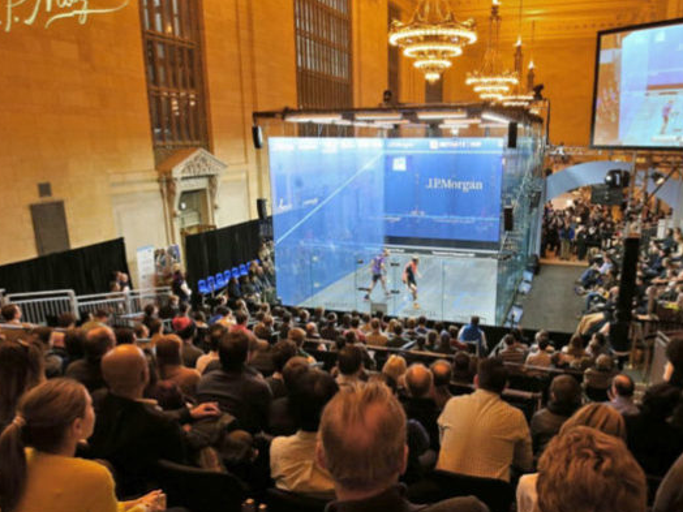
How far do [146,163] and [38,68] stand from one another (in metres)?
2.66

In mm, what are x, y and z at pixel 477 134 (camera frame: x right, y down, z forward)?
(2751, -2437, 9090)

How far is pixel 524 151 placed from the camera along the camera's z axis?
10.3m

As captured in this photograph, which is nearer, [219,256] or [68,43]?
[68,43]

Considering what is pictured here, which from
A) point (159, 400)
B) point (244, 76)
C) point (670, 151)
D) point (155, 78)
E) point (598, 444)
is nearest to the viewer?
point (598, 444)

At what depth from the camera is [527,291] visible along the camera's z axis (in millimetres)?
12432

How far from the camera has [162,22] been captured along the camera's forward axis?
1069 cm

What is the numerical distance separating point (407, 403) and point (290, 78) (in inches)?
520

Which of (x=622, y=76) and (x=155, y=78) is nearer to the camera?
(x=622, y=76)

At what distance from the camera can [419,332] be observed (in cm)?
715

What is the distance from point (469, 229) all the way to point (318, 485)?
745cm

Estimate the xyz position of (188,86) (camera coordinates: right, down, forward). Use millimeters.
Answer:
(-3593, -4052, 11456)

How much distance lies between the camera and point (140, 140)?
10338mm

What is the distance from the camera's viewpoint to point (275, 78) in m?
13.8

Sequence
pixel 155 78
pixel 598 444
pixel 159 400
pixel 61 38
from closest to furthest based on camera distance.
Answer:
pixel 598 444
pixel 159 400
pixel 61 38
pixel 155 78

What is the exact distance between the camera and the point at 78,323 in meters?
5.94

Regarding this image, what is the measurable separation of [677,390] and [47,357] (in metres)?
4.19

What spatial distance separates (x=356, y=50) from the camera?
18.0 m

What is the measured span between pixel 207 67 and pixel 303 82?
4.31 m

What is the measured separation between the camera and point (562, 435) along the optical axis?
1030mm

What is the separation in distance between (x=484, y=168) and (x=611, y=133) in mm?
2227

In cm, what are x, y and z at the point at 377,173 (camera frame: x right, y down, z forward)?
(80, -177, 998)

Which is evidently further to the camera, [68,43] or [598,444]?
[68,43]
